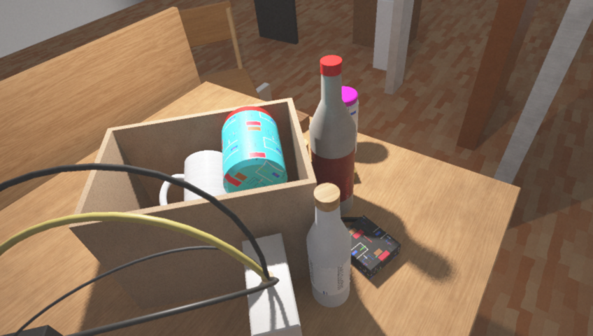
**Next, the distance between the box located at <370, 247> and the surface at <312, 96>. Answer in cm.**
Approximately 221.6 cm

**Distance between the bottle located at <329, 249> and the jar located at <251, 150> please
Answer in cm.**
Approximately 16.1 cm

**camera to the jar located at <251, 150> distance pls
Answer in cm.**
Approximately 45.2 cm

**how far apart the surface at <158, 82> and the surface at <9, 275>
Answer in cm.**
Approximately 59.9 cm

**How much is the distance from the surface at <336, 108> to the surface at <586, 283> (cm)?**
Approximately 159.3 cm

